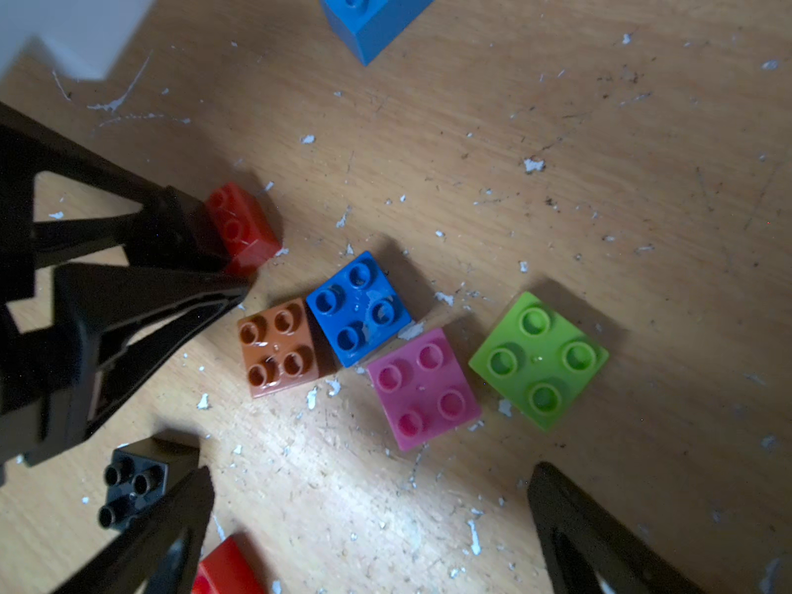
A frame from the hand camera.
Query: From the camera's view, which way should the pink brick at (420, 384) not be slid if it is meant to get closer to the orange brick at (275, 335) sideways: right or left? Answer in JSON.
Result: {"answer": "right"}
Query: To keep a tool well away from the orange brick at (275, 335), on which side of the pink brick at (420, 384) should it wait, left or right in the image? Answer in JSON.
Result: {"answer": "right"}
